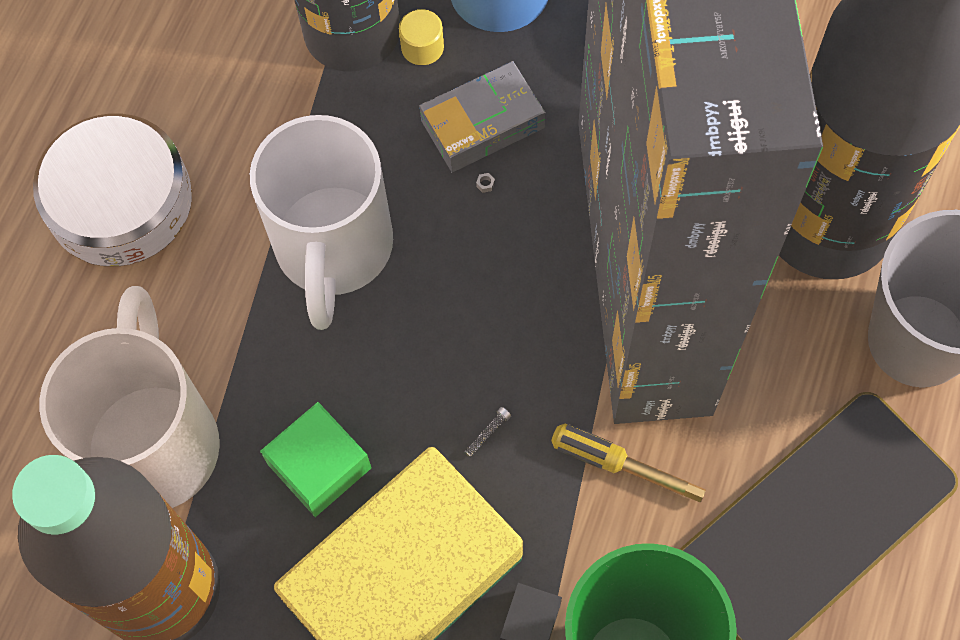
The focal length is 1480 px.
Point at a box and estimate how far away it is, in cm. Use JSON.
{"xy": [482, 116], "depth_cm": 86.2}
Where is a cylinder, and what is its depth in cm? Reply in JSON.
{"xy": [421, 37], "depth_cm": 87.9}
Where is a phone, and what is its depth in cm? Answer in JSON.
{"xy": [822, 518], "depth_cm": 78.3}
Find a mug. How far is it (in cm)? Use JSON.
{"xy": [131, 404], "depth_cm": 81.9}
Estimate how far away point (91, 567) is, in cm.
63.0
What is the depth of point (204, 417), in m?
0.775
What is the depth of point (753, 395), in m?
0.818
